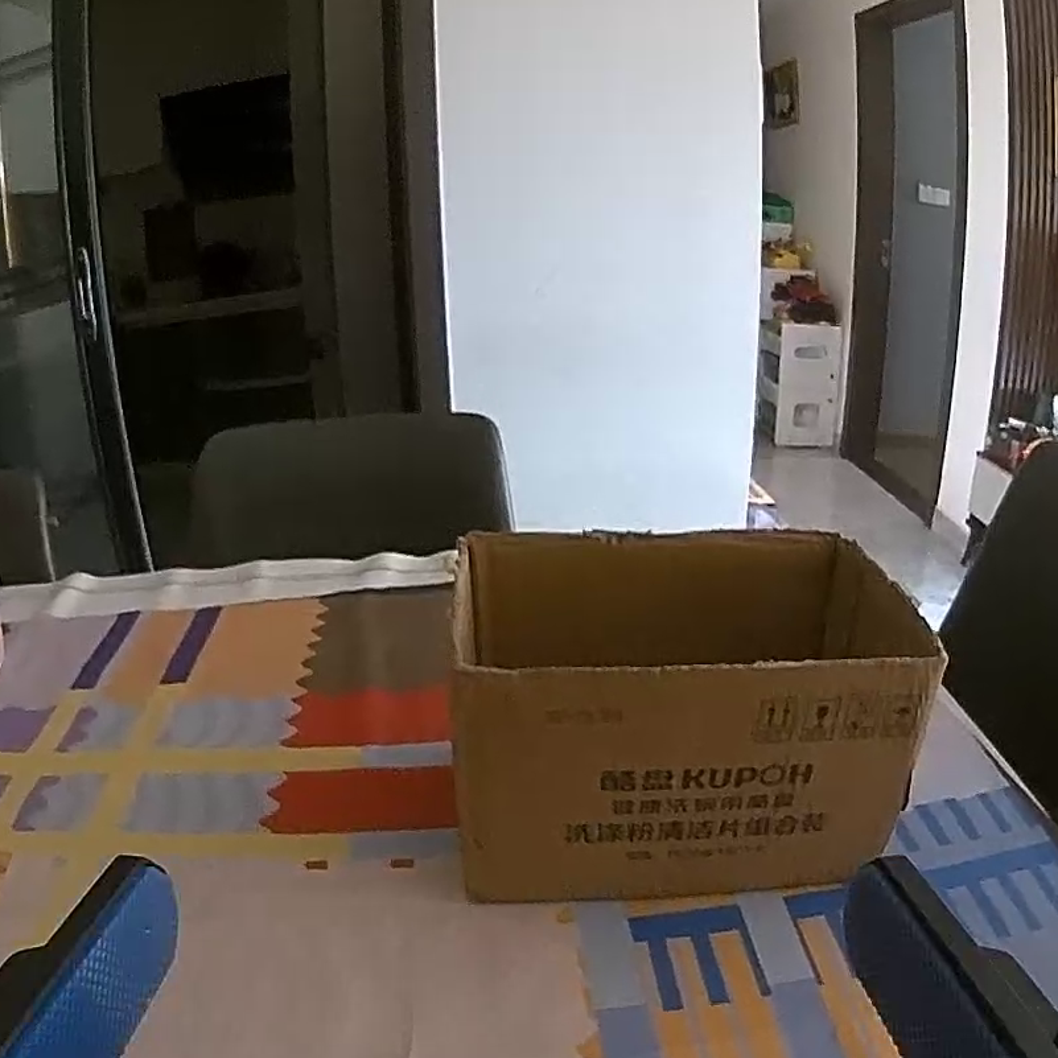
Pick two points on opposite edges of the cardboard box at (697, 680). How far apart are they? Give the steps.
Real size ≈ 20.2 cm
Edges: (696, 534), (700, 894)
Size in the image = √((700 - 696)² + (894 - 534)²) = 360 px
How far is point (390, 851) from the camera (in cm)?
45.3
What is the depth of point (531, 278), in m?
1.376
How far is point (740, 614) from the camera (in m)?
0.481
